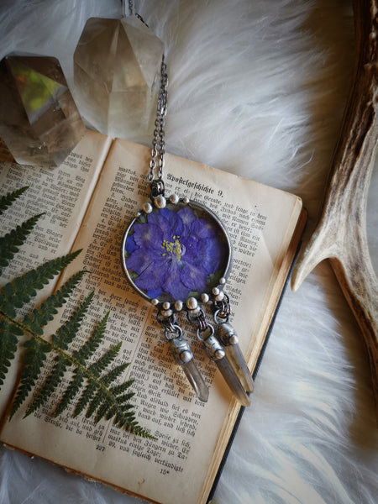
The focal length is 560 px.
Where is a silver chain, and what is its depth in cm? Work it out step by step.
Position in the image: (159, 137)
Edge pixels: (154, 196), (164, 60)
Apparent span = √((164 − 154)² + (196 − 60)²) = 136 px
Real span ≈ 6.1 cm
Depth = focal length × real span / apparent span = 560 × 6.1 / 136 = 25.1 cm
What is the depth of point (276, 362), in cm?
24.4
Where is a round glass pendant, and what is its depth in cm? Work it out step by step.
Position in the image: (175, 251)
Edge pixels: (124, 235), (230, 268)
Apparent span = √((230 − 124)² + (268 − 235)²) = 111 px
Real span ≈ 4.6 cm
Depth = focal length × real span / apparent span = 560 × 4.6 / 111 = 23.2 cm
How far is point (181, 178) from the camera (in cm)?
24.3
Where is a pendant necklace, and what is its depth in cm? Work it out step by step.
Position in the image: (185, 271)
Edge pixels: (162, 62), (240, 402)
Apparent span = √((240 − 162)² + (402 − 62)²) = 349 px
Real span ≈ 14.4 cm
Depth = focal length × real span / apparent span = 560 × 14.4 / 349 = 23.1 cm
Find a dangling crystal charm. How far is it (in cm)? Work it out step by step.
Position in the image: (224, 367)
Edge pixels: (208, 326), (246, 405)
Apparent span = √((246 − 208)² + (405 − 326)²) = 88 px
Real span ≈ 3.5 cm
Depth = focal length × real span / apparent span = 560 × 3.5 / 88 = 22.3 cm
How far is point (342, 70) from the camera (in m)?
0.252
